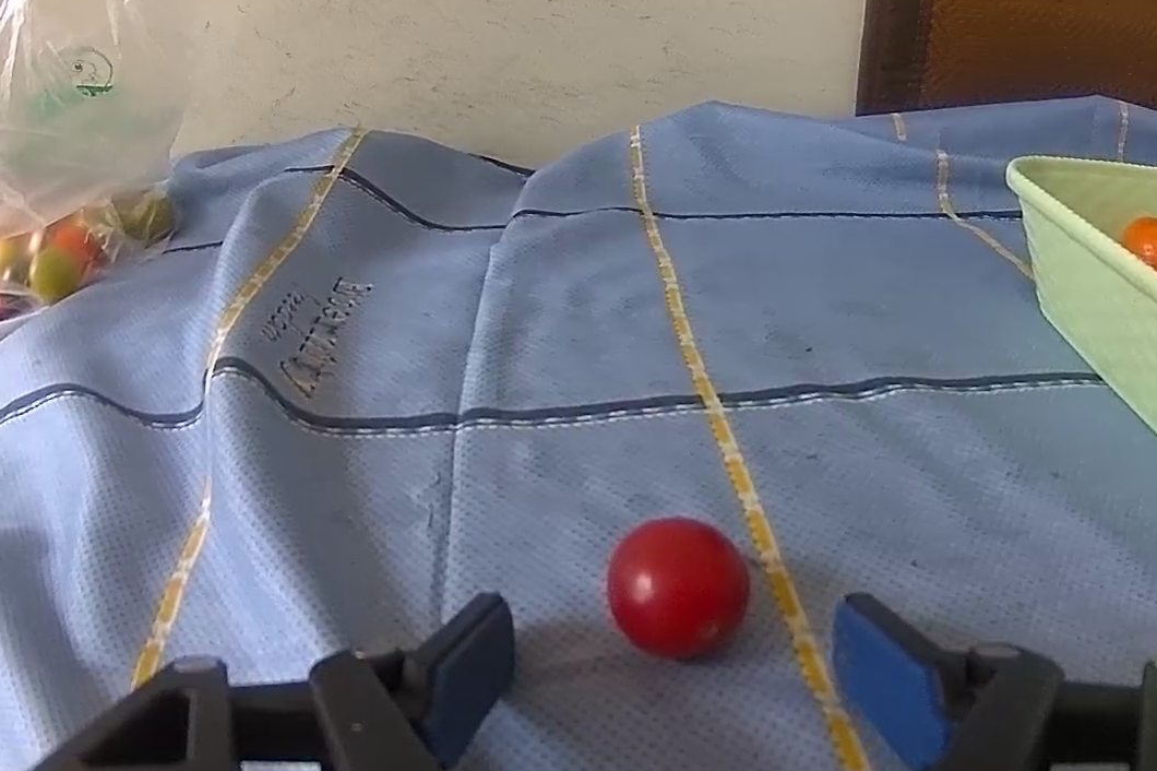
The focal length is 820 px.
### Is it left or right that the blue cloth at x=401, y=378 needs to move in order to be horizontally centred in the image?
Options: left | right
right

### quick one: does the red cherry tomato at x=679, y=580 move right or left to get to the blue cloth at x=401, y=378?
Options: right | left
left

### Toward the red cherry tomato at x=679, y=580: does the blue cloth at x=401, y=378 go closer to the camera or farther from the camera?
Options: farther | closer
closer

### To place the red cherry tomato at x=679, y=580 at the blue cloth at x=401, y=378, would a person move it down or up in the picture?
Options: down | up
up

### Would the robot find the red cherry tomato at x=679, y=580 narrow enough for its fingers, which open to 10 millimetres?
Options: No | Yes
No

